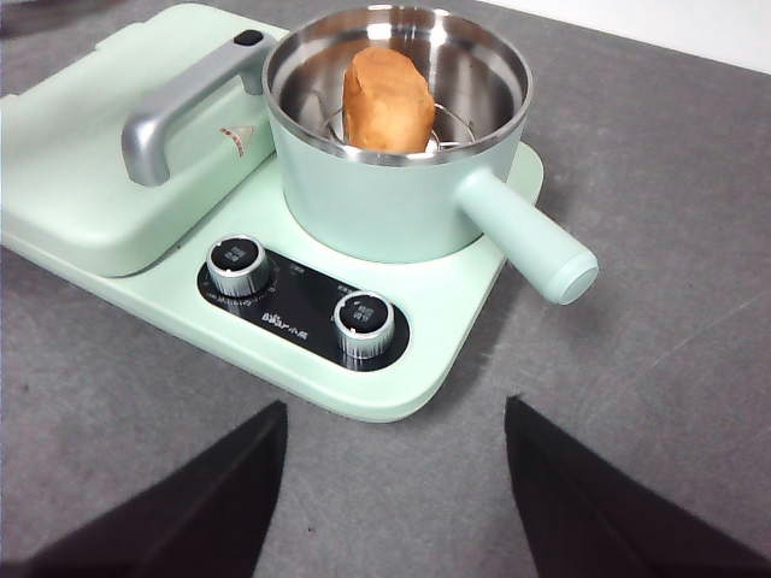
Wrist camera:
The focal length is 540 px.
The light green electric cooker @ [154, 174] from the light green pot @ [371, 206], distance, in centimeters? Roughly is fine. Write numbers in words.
thirteen centimetres
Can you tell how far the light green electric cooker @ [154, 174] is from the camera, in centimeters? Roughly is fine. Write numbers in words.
thirty-two centimetres
